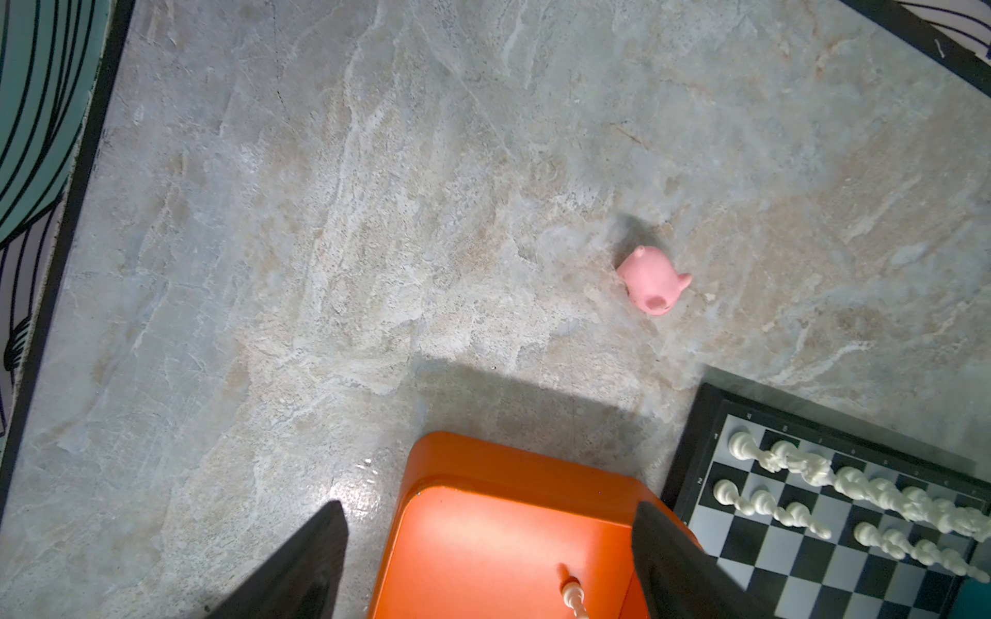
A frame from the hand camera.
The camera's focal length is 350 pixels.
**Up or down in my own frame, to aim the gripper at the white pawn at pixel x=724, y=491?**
down

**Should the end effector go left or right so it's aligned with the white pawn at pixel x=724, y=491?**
right

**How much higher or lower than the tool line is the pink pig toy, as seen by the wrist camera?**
0.006 m up

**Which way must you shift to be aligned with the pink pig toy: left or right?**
right

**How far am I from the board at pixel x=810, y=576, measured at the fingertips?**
0.333 m

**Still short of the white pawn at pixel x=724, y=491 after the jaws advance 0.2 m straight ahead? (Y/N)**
N

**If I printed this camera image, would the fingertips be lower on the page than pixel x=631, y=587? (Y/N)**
N

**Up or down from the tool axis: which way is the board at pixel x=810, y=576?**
down

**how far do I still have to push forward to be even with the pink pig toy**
0.143 m

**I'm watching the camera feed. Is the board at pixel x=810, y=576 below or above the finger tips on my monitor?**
below

